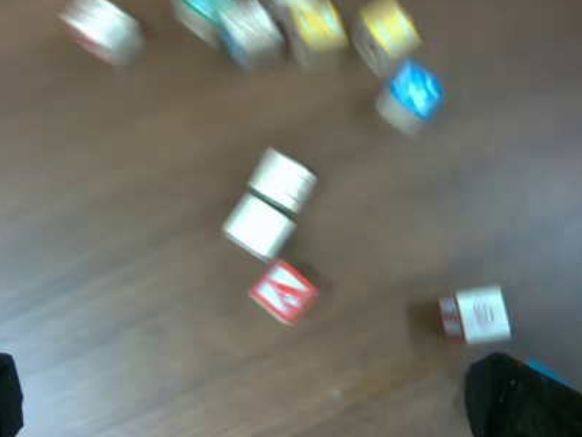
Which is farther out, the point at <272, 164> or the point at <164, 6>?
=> the point at <164, 6>
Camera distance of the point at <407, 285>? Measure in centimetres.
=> 33.7 centimeters
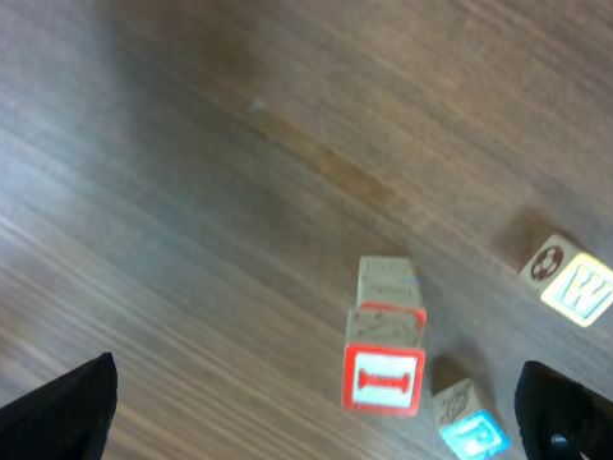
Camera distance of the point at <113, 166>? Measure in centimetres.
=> 24.4 centimeters
